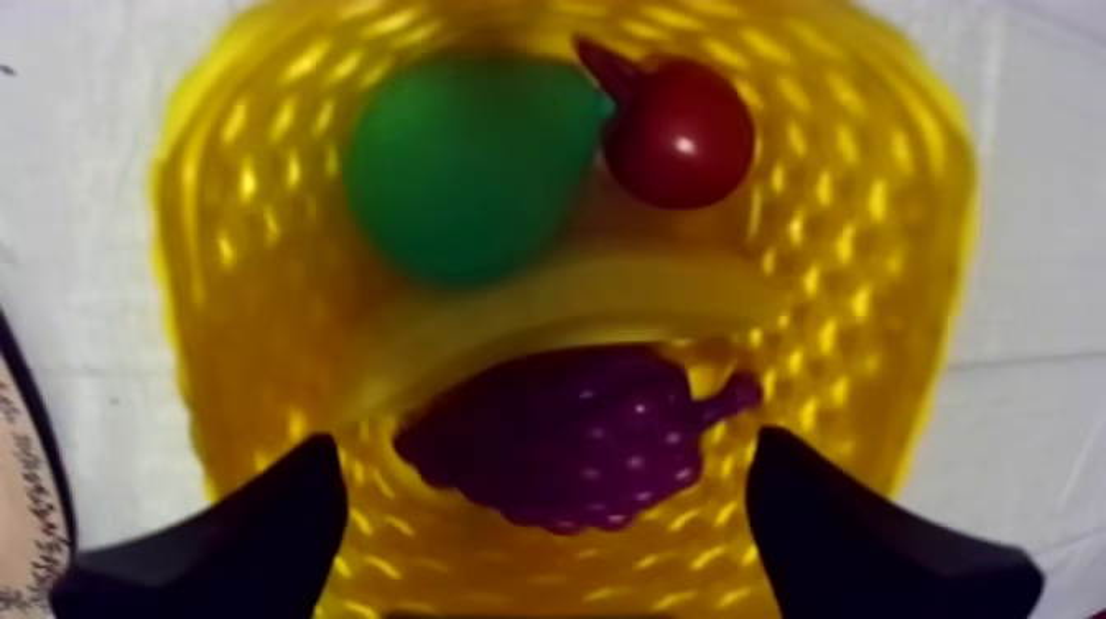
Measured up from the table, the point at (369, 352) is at 4.1 cm.
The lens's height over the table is 22.1 cm.
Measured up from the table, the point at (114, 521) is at 0.0 cm.
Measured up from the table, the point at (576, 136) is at 4.0 cm.
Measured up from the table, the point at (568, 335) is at 3.6 cm.
